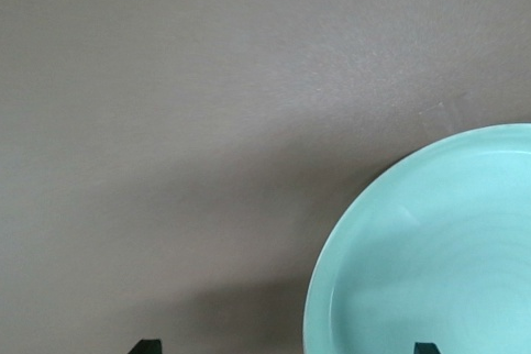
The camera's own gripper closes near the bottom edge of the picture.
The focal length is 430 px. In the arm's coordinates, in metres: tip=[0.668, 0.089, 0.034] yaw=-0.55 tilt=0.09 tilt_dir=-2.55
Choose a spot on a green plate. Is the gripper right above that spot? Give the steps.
Green plate: pixel (506, 246)
Where the gripper would land: (297, 306)
Offset right in the picture ≈ 0.096 m
Offset up in the picture ≈ 0.029 m
Picture right, in the arm's axes = (cos(yaw), sin(yaw)) = (cos(-0.55), sin(-0.55)) = (0.853, -0.523)
Picture up, in the arm's axes = (-sin(yaw), cos(yaw)) = (0.523, 0.853)
Move = offset right × picture right + offset up × picture up = 0.096 × (0.853, -0.523) + 0.029 × (0.523, 0.853) = (0.097, -0.025) m
Goal = tip + move = (0.668, 0.089) + (0.097, -0.025) = (0.765, 0.064) m
Distance to move = √(0.097² + (-0.025)²) = 0.100 m
Lined up (within 0.02 m)? 0.100 ≥ 0.02, so no
